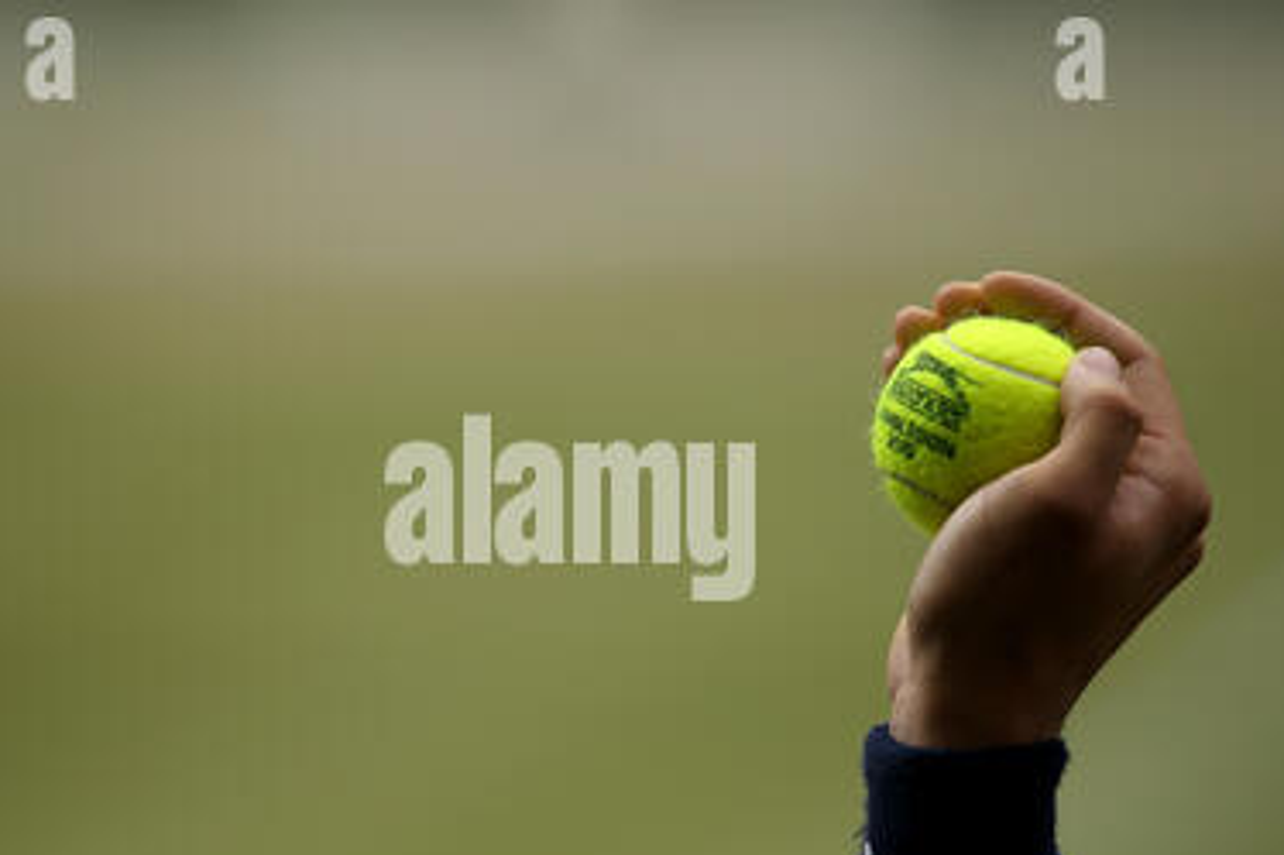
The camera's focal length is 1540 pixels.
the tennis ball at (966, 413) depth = 0.453 m.
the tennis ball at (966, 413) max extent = 0.067 m.
